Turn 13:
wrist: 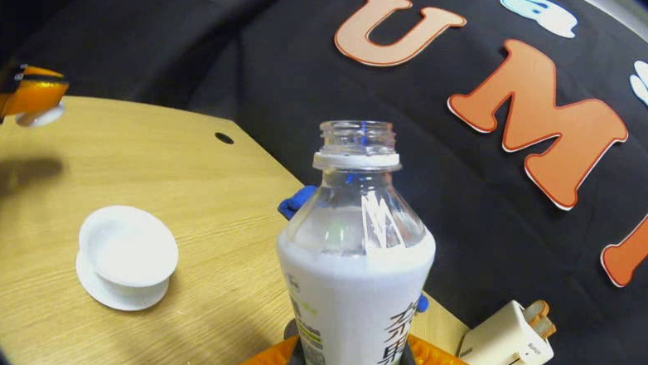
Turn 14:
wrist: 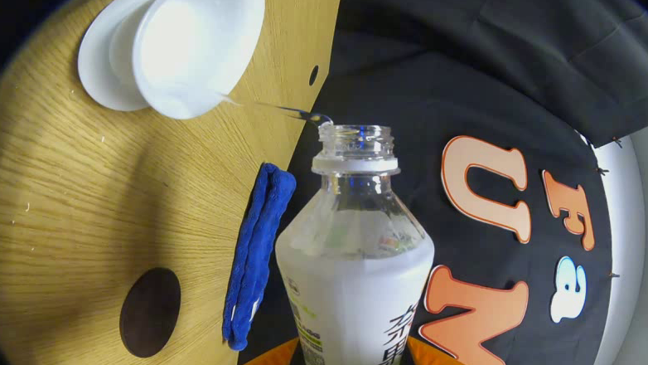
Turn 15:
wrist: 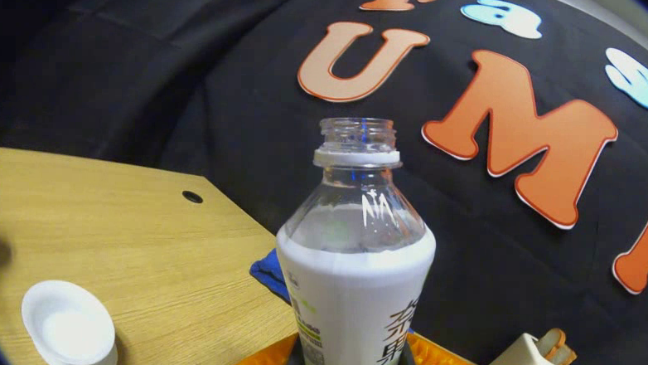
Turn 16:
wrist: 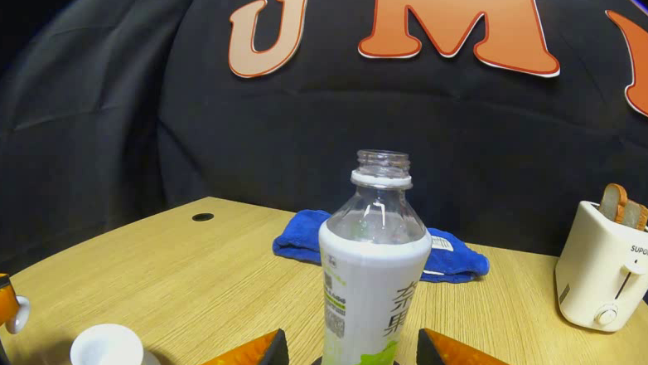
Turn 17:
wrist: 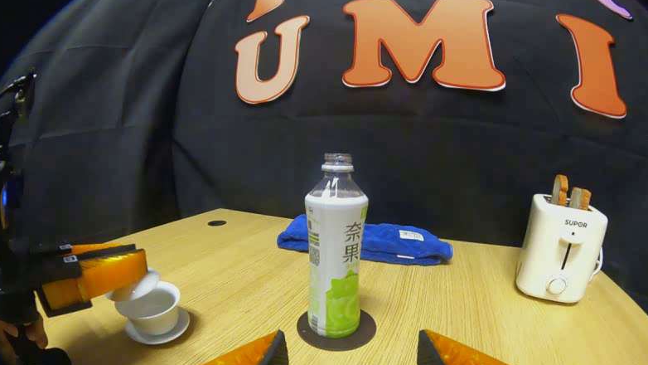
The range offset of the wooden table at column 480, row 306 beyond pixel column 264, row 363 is 0.180 m.
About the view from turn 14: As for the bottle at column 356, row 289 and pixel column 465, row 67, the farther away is pixel column 465, row 67.
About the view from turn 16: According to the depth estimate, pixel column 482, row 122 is 0.351 m from the camera.
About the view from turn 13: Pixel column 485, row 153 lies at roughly 0.436 m from the camera.
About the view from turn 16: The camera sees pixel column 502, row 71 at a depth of 0.305 m.
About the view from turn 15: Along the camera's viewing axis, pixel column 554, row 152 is 0.334 m out.
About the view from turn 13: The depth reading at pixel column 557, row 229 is 0.358 m.
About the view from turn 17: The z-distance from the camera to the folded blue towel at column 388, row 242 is 0.457 m.
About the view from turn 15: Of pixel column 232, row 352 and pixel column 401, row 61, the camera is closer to pixel column 232, row 352.
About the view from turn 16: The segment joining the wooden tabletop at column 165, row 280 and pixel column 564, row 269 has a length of 0.597 m.
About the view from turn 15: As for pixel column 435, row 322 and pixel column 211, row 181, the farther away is pixel column 211, row 181.
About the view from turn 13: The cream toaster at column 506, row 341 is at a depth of 0.269 m.
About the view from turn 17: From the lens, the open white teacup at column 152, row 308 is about 0.217 m away.
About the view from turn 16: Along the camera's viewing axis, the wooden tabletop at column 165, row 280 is 0.318 m out.
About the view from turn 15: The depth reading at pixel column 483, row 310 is 0.367 m.
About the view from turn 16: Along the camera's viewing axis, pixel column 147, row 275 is 0.327 m out.
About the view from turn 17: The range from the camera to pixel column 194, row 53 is 0.816 m.
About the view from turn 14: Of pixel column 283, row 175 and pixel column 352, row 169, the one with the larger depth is pixel column 283, row 175.
